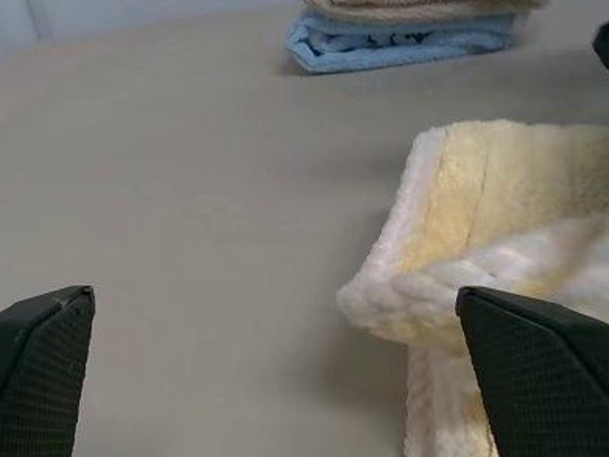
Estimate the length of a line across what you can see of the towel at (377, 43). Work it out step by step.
Real size ≈ 14.0 cm
Edge pixels: (287, 41), (506, 46)
Size in the image = √((506 - 287)² + (46 - 41)²) = 219 px
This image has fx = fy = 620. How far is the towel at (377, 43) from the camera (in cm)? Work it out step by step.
Distance from the camera = focal length · real size / size in the image = 620 · 14.0 / 219 = 39.6 cm
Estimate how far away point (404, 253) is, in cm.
16.9
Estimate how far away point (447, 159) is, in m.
0.201
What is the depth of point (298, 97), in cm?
39.4
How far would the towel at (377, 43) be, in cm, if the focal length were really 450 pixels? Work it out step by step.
Distance from the camera = focal length · real size / size in the image = 450 · 14.0 / 219 = 28.8 cm
